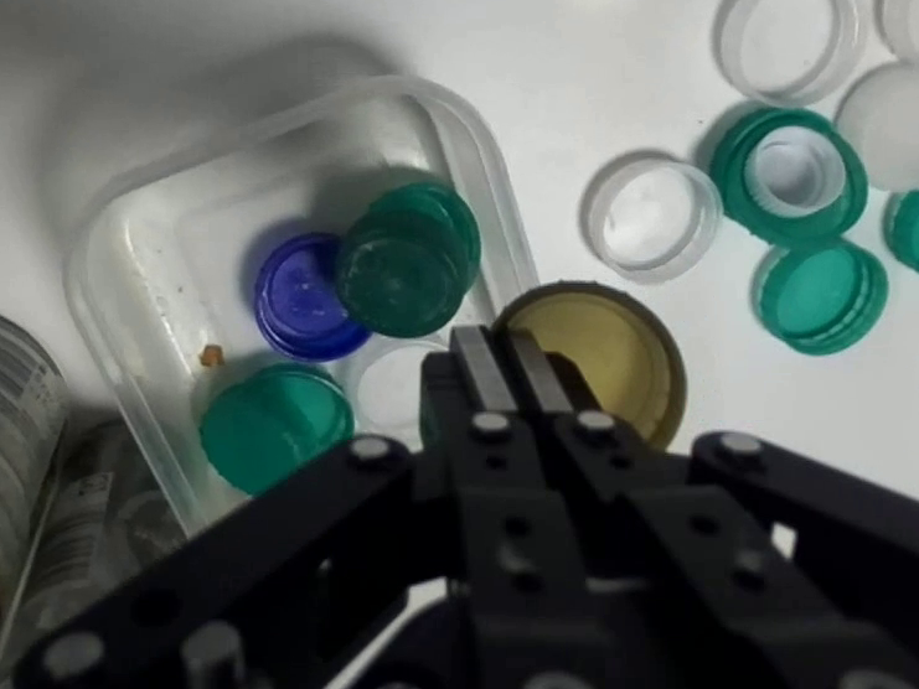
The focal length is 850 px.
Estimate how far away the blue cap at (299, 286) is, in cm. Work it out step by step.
Physical size ≈ 4.0 cm
Edge pixels: (285, 242), (324, 361)
Size in the image = √((324 - 285)² + (361 - 242)²) = 125 px
Depth = focal length × physical size / size in the image = 850 × 4.0 / 125 = 27.2 cm
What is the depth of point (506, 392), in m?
0.14
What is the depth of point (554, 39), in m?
0.25
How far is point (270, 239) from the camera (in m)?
0.27
